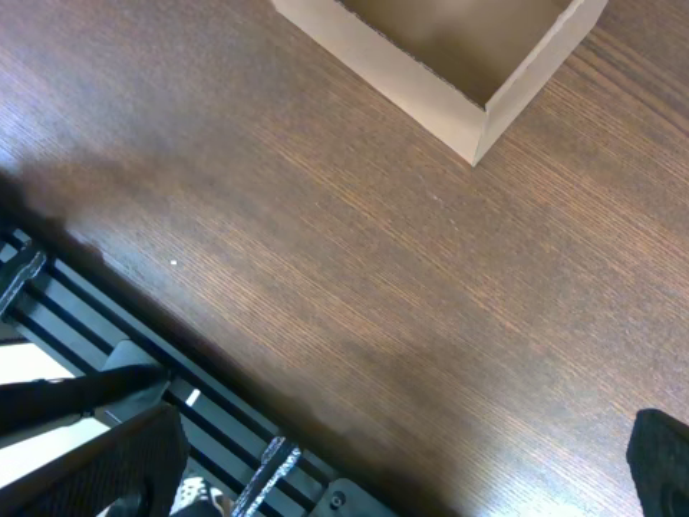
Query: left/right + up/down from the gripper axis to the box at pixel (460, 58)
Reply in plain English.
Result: The gripper should go 1.4 inches to the right and 2.5 inches up.
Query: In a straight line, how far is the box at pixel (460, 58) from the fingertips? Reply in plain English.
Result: 12.0 inches from the fingertips.
